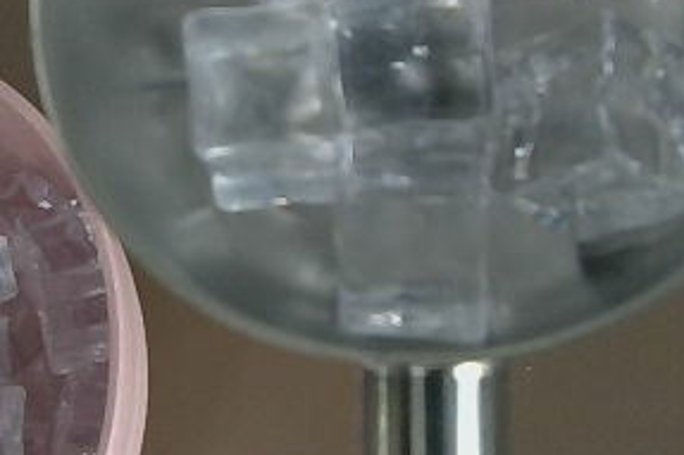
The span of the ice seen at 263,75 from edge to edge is 2 cm.
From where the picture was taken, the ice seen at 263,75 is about 13 cm away.
